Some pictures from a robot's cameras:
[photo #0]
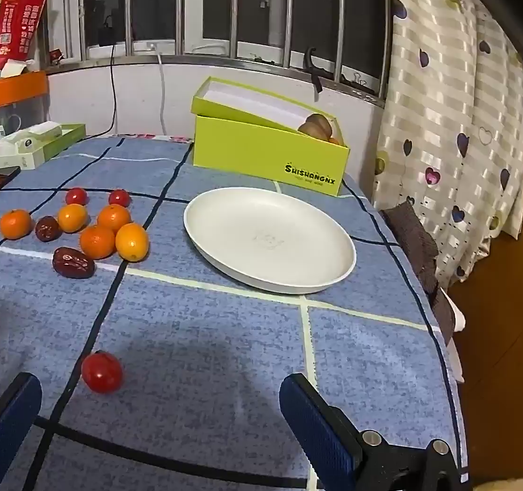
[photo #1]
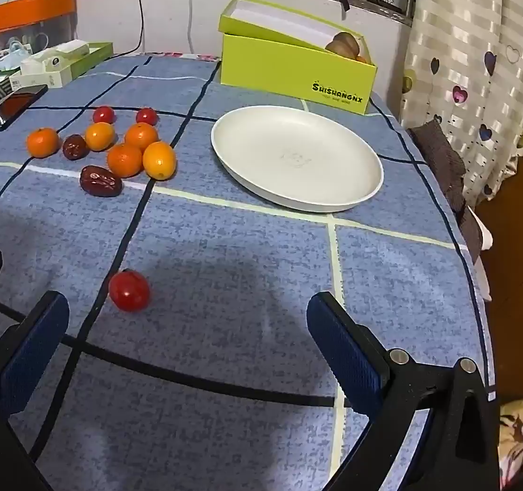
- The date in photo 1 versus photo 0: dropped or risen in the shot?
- Risen
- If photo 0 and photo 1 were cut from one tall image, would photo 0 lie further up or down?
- Up
